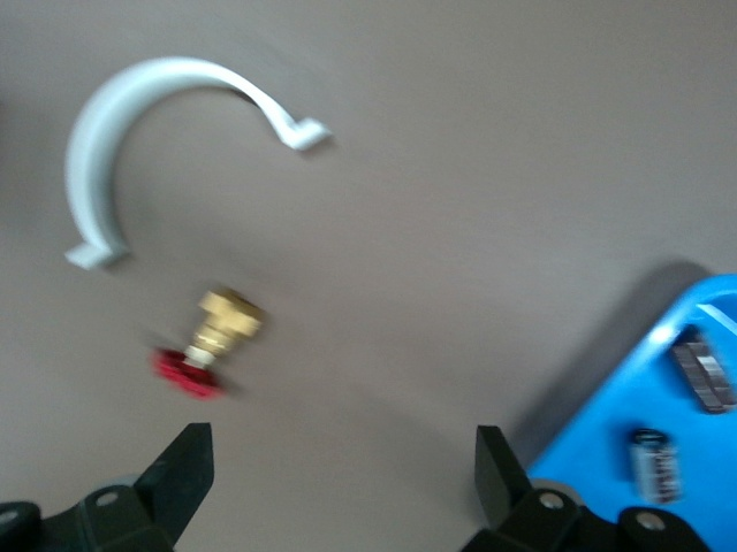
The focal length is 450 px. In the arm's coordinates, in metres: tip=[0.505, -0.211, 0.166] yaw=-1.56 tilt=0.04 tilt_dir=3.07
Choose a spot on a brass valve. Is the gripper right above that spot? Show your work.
Brass valve: at (219, 334)
Where the gripper would land: (359, 334)
Offset right in the picture: about -0.098 m
Offset up in the picture: about 0.008 m
Picture right, in the arm's axes = (cos(yaw), sin(yaw)) = (cos(-1.56), sin(-1.56)) = (0.011, -1.000)
Picture up, in the arm's axes = (-sin(yaw), cos(yaw)) = (1.000, 0.011)
Move = offset right * picture right + offset up * picture up = -0.098 * (0.011, -1.000) + 0.008 * (1.000, 0.011) = (0.007, 0.098) m
Target = tip + move = (0.505, -0.211) + (0.007, 0.098) = (0.512, -0.113) m
Length of the move = sqrt(0.007^2 + 0.098^2) = 0.098 m
Lined up (within 0.02 m)? 0.098 >= 0.02, so no
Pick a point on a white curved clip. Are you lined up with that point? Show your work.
White curved clip: at (99, 140)
Where the gripper would land: (359, 334)
Offset right in the picture: about -0.178 m
Offset up in the picture: about 0.144 m
Picture right, in the arm's axes = (cos(yaw), sin(yaw)) = (cos(-1.56), sin(-1.56)) = (0.011, -1.000)
Picture up, in the arm's axes = (-sin(yaw), cos(yaw)) = (1.000, 0.011)
Move = offset right * picture right + offset up * picture up = -0.178 * (0.011, -1.000) + 0.144 * (1.000, 0.011) = (0.142, 0.180) m
Target = tip + move = (0.505, -0.211) + (0.142, 0.180) = (0.647, -0.031) m
Length of the move = sqrt(0.142^2 + 0.180^2) = 0.229 m
Lined up (within 0.02 m)? 0.229 >= 0.02, so no
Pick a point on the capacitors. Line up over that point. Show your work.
Capacitors: at (654, 462)
Where the gripper would land: (359, 334)
Offset right in the picture: about 0.213 m
Offset up in the picture: about -0.092 m
Picture right, in the arm's axes = (cos(yaw), sin(yaw)) = (cos(-1.56), sin(-1.56)) = (0.011, -1.000)
Picture up, in the arm's axes = (-sin(yaw), cos(yaw)) = (1.000, 0.011)
Move = offset right * picture right + offset up * picture up = 0.213 * (0.011, -1.000) + (-0.092) * (1.000, 0.011) = (-0.090, -0.214) m
Target = tip + move = (0.505, -0.211) + (-0.090, -0.214) = (0.415, -0.425) m
Length of the move = sqrt((-0.090)^2 + (-0.214)^2) = 0.232 m
Lined up before the move (within 0.02 m)? 0.232 >= 0.02, so no
